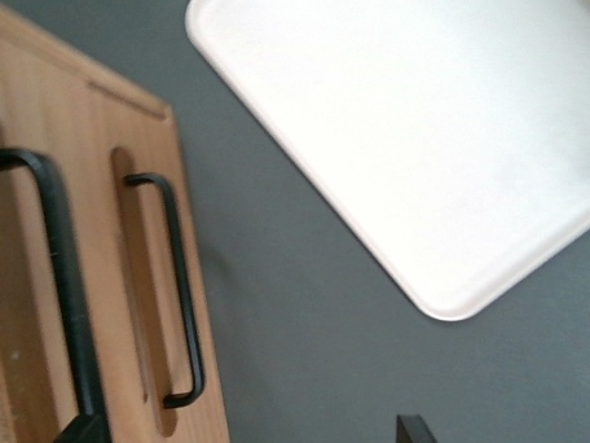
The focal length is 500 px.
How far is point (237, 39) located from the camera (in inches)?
18.75

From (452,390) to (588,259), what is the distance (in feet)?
0.538

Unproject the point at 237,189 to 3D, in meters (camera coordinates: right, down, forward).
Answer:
(-0.056, -0.030, 0.481)

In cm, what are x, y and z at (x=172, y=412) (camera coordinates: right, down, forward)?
(-9.2, 14.4, 36.4)

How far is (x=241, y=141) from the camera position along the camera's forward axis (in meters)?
0.480

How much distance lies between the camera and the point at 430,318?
17.93 inches

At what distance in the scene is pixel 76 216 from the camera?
0.286 m

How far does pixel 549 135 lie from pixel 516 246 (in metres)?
0.099

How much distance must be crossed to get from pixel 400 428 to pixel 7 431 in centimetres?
16.2

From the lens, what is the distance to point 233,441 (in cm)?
48.6

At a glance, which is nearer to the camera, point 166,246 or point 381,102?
point 166,246

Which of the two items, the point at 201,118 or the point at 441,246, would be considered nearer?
the point at 441,246

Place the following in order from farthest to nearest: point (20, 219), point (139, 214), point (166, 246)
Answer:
1. point (166, 246)
2. point (139, 214)
3. point (20, 219)

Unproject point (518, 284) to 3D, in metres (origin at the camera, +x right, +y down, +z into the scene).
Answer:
(0.197, 0.056, 0.444)

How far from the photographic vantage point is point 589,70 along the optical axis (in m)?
0.433

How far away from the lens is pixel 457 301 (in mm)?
450

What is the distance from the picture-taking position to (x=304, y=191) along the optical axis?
0.471m

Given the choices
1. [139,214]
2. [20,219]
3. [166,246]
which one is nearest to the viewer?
[20,219]

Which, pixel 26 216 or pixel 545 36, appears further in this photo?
pixel 545 36

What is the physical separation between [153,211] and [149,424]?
0.525 ft

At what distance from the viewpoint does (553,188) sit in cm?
43.8

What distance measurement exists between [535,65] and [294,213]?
0.795 ft

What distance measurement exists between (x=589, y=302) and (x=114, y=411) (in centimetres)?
39.4
